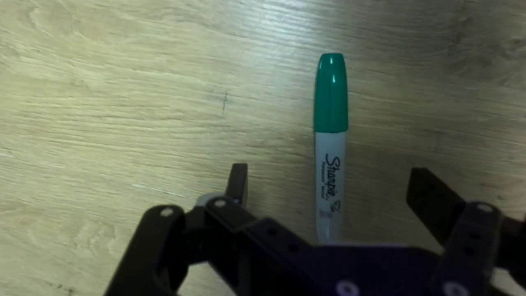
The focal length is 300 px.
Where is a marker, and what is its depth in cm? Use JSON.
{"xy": [331, 121], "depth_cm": 19.9}
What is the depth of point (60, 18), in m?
0.221
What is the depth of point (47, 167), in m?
0.247
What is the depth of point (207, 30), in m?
0.212
